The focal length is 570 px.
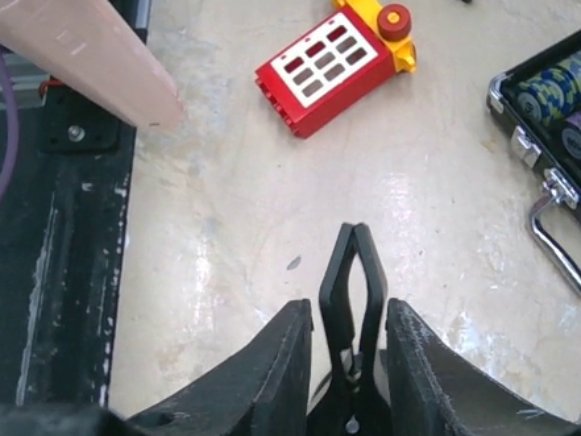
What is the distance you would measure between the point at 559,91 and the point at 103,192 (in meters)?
0.379

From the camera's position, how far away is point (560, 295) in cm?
40.5

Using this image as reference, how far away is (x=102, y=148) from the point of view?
51.0 cm

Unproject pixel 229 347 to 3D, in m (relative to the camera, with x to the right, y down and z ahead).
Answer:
(-0.045, 0.098, 0.436)

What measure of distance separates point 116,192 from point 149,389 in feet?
0.549

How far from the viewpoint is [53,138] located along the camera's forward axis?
0.522 metres

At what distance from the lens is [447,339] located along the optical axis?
1.341 ft

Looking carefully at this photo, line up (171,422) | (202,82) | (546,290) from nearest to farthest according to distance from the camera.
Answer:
(171,422)
(546,290)
(202,82)

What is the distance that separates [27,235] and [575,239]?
17.34 inches

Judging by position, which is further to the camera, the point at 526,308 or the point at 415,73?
the point at 415,73

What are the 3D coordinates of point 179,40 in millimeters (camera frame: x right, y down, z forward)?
(-102, -166, 555)

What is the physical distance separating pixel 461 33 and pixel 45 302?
0.418 meters

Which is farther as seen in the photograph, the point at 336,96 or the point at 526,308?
the point at 336,96

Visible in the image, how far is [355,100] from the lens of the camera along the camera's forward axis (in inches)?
19.26

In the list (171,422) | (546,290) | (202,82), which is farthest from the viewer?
(202,82)

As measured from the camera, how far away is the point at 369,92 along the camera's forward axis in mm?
498

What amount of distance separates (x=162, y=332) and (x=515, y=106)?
12.74 inches

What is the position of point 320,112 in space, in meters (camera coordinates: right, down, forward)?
(0.026, -0.085, 0.470)

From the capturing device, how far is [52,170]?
1.691 feet

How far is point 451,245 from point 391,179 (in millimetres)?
73

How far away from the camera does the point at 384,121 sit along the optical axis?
0.485 m

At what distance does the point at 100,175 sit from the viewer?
50.8cm

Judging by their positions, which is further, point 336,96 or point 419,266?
point 336,96
